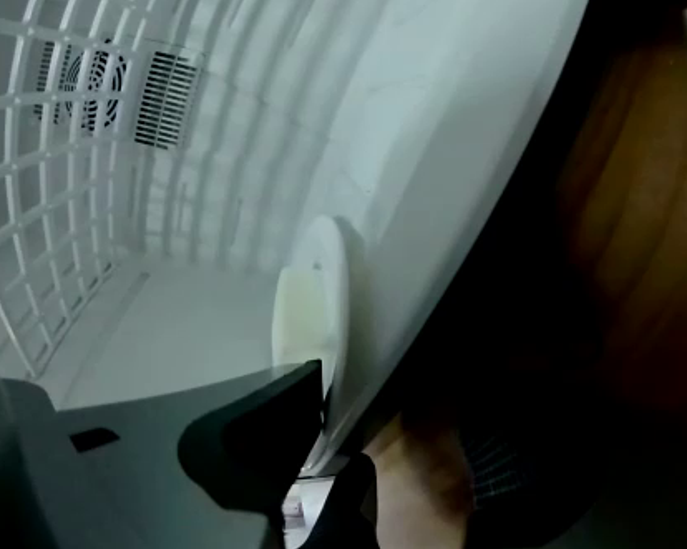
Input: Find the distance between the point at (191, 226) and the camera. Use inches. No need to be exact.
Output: It's about 9 in away.
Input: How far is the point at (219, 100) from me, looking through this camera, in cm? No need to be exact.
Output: The point at (219, 100) sits about 18 cm away.
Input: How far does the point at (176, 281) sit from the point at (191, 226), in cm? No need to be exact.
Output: About 6 cm, straight-line.
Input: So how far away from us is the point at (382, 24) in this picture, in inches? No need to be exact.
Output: Roughly 6 in.
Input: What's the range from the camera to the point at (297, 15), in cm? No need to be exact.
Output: 14 cm or so.
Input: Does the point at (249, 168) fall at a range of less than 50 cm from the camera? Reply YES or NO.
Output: YES
